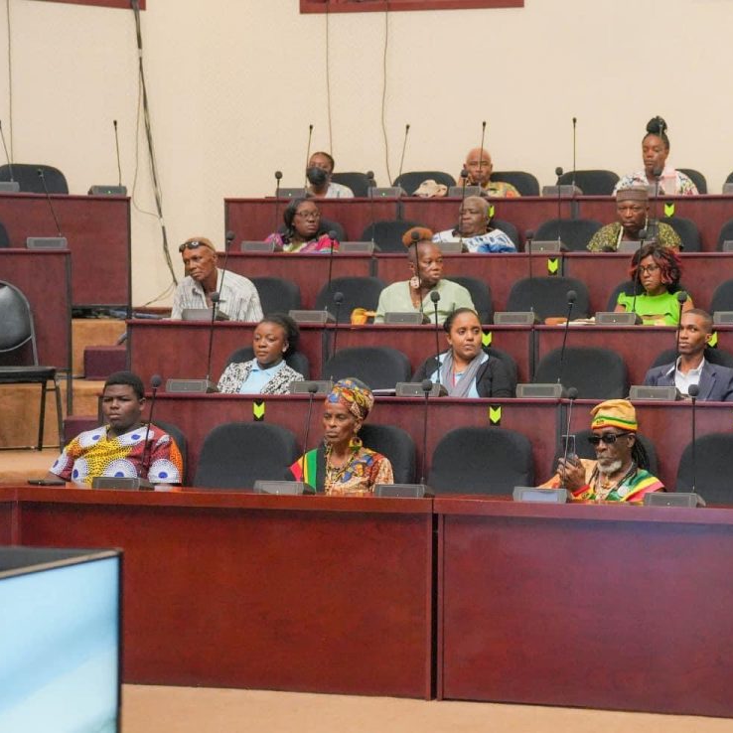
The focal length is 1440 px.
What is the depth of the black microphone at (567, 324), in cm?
578.5
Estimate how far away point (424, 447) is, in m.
5.105
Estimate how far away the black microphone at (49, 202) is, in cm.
775.8
